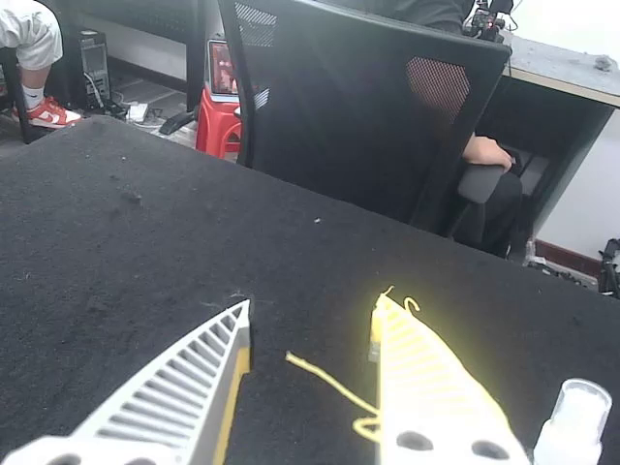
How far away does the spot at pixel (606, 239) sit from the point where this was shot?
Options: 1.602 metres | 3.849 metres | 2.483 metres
1.602 metres
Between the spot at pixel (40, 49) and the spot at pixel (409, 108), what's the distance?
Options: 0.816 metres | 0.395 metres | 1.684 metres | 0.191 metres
1.684 metres
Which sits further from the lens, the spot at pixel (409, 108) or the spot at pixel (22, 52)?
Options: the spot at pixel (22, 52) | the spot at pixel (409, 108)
the spot at pixel (22, 52)
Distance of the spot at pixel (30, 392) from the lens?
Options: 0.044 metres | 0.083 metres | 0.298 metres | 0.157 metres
0.298 metres
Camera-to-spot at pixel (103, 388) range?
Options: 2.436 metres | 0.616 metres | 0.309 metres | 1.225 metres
0.309 metres
